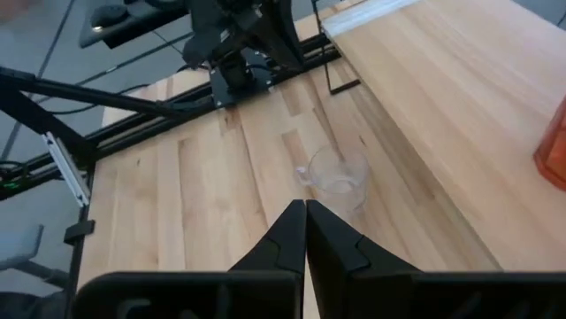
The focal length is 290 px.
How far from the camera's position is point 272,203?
0.449 metres

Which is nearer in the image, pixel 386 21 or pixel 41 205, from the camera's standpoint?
pixel 386 21

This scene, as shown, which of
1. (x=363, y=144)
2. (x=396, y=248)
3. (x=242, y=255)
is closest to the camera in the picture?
(x=396, y=248)

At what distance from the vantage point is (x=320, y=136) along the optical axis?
1.615 ft

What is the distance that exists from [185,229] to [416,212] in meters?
0.347

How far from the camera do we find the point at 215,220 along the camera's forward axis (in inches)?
18.10

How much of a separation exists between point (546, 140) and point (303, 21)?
0.550 metres

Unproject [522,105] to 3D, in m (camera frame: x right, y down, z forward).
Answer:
(0.221, -0.050, 0.262)

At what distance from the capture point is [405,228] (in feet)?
1.233

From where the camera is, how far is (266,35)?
29.7 cm

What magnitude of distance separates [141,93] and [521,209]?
2.437 feet

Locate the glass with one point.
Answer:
(338, 178)

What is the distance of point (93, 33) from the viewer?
2.701 ft

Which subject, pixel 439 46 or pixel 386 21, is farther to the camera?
pixel 386 21

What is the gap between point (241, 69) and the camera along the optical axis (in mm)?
555

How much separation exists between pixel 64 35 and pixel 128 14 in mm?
2884

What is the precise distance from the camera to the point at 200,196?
0.492m

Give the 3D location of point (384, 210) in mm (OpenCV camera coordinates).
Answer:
(142, 67, 395)
